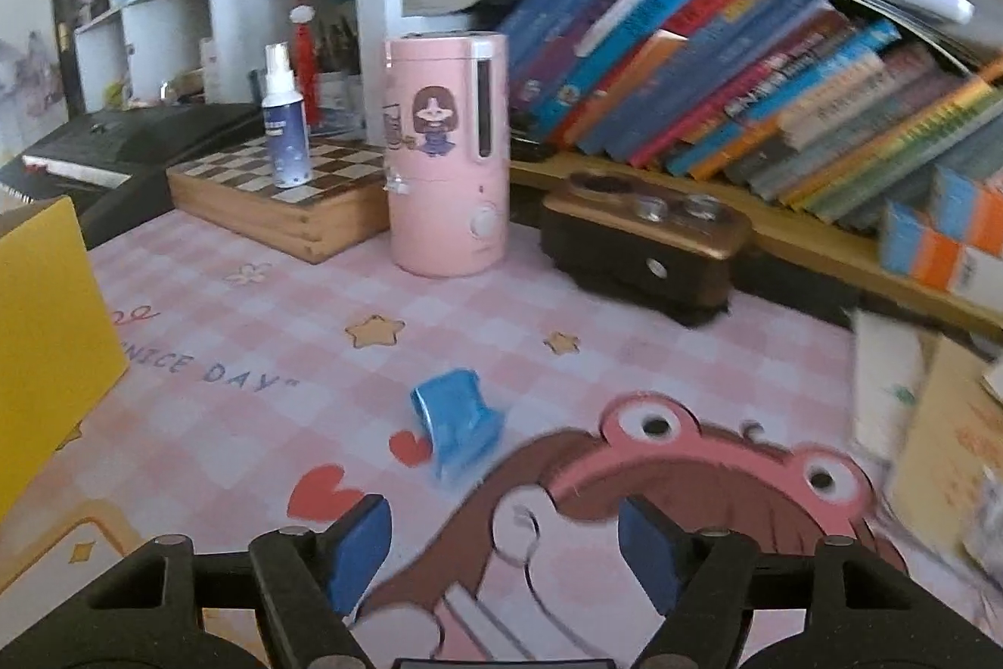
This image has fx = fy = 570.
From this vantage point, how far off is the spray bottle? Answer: 14.9 in
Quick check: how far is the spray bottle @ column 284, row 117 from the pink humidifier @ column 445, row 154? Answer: 6.0 in
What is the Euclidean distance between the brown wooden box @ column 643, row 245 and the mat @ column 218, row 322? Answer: 10.9 in
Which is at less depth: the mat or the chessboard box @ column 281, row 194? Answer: the mat
